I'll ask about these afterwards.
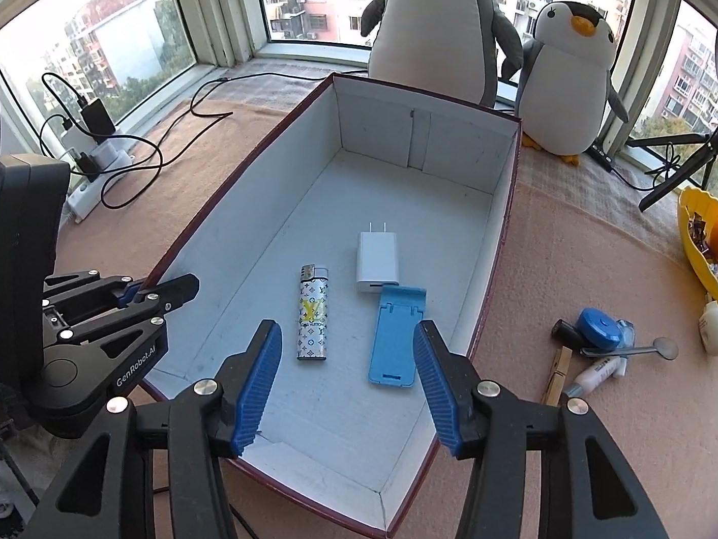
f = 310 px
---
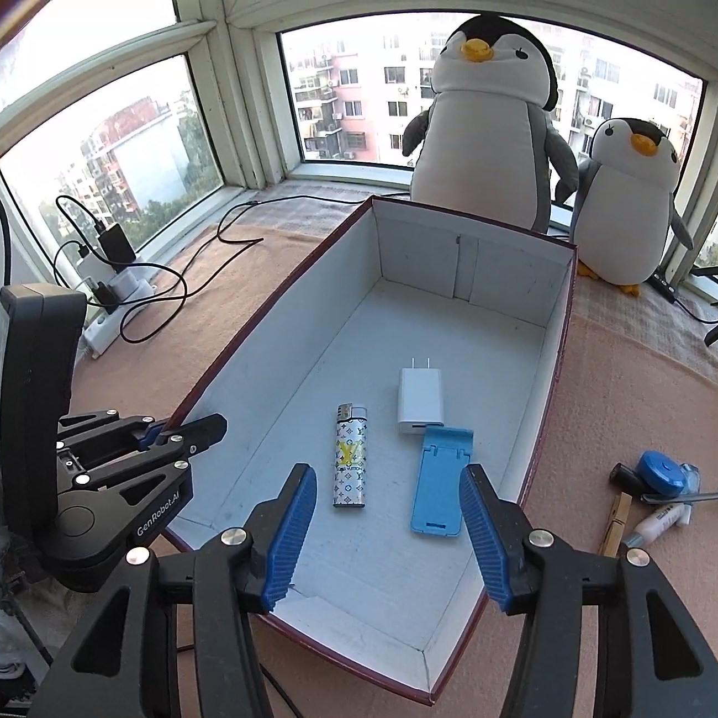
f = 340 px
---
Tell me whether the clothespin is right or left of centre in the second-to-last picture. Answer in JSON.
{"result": "right"}
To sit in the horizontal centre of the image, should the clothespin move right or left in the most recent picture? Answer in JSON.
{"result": "left"}
